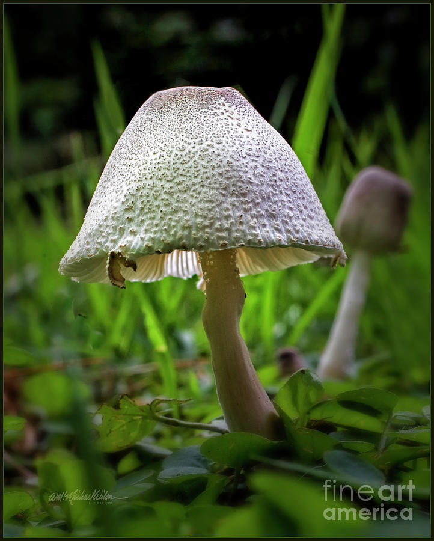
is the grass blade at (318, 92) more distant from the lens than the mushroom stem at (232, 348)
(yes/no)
yes
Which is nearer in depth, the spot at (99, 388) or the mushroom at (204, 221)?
the mushroom at (204, 221)
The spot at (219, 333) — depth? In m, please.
approx. 0.196 m
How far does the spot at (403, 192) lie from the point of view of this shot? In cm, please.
approx. 32.8 cm
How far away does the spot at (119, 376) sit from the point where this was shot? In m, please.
approx. 0.311 m
